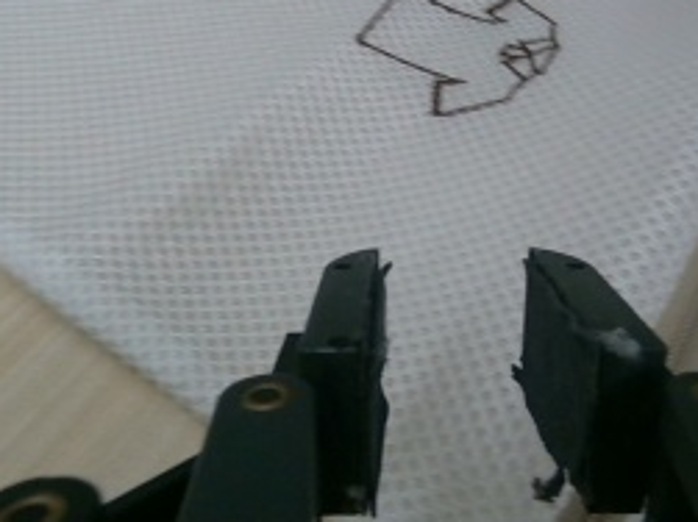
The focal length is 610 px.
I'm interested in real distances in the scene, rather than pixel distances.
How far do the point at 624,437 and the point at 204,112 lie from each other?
0.17m

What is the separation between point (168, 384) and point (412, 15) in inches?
5.80

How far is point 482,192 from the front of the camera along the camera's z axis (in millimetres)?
180

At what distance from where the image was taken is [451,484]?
14.3 cm

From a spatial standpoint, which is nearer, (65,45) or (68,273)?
(68,273)

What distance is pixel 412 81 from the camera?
199 mm

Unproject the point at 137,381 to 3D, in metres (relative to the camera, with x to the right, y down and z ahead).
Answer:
(-0.053, 0.031, 0.160)

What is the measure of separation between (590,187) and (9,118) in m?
0.18

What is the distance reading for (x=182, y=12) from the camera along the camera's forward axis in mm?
219

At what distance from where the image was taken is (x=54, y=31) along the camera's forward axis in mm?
218

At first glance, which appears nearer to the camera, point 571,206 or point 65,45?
point 571,206

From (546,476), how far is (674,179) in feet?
0.33

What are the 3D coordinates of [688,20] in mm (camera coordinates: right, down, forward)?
(124, -88, 208)

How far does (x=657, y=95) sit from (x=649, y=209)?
0.05m

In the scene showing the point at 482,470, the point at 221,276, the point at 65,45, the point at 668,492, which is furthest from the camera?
the point at 65,45

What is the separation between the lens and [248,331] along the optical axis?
0.540 feet

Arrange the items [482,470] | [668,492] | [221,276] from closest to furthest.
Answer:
[668,492] < [482,470] < [221,276]

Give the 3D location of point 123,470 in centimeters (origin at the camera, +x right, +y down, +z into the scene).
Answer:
(-5.3, 5.0, 15.0)

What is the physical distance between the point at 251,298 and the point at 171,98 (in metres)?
0.08

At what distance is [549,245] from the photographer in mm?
171

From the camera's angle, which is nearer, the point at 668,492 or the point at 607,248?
the point at 668,492

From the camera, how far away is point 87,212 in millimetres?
183

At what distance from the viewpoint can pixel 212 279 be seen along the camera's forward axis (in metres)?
0.17
